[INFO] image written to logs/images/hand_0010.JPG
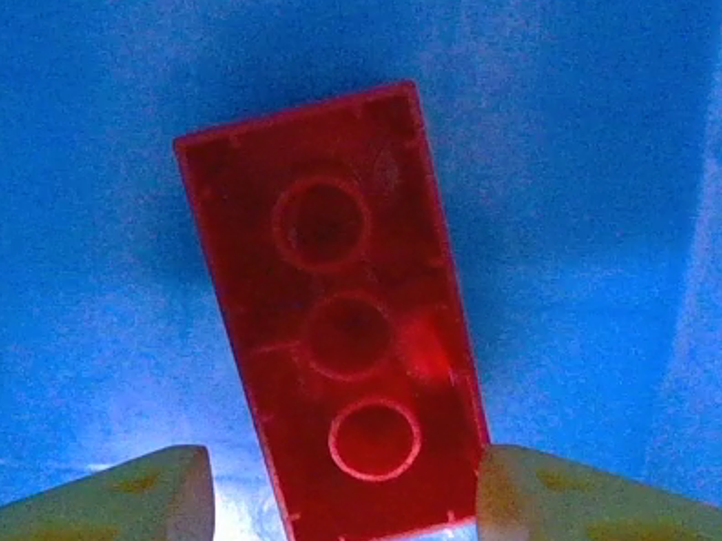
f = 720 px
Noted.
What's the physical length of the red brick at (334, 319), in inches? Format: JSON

{"answer_in": 2.5}

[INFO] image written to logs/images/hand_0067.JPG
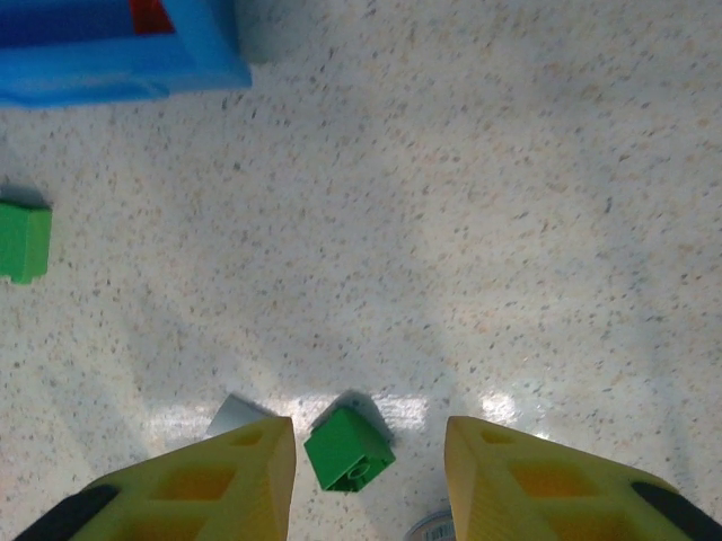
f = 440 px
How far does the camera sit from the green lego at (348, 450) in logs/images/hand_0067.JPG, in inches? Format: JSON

{"answer_in": 8.9}

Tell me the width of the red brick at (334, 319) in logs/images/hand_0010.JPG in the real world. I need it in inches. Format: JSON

{"answer_in": 1.3}

